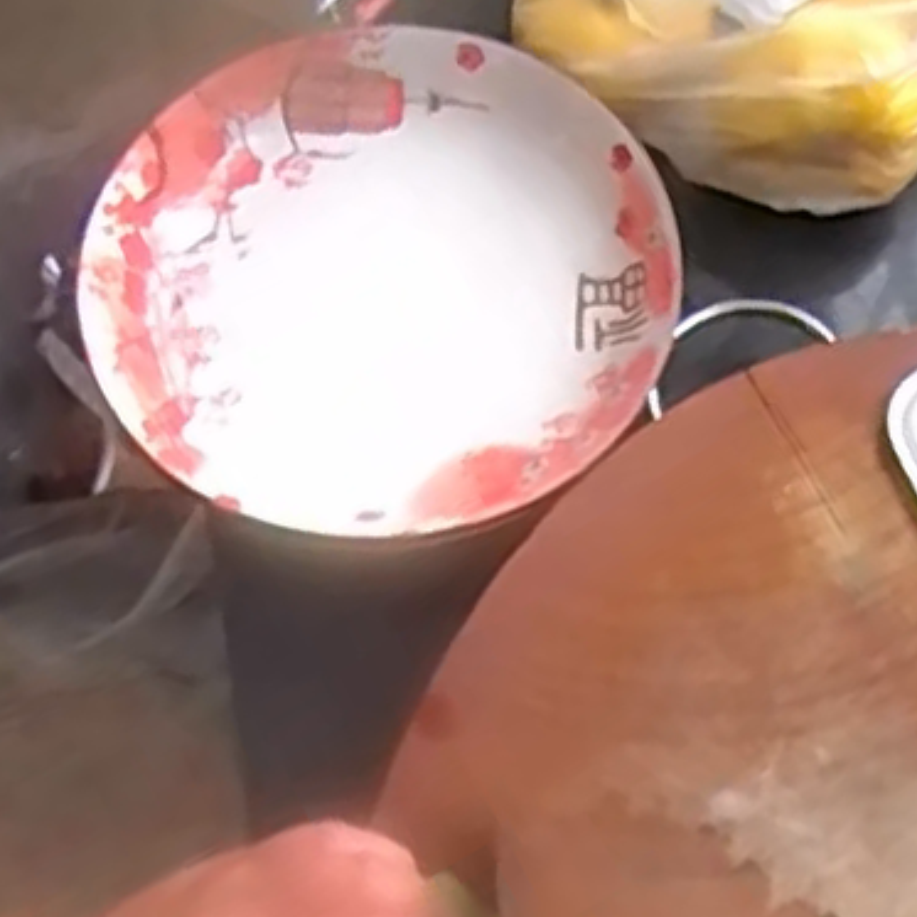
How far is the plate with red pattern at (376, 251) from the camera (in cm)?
53.5
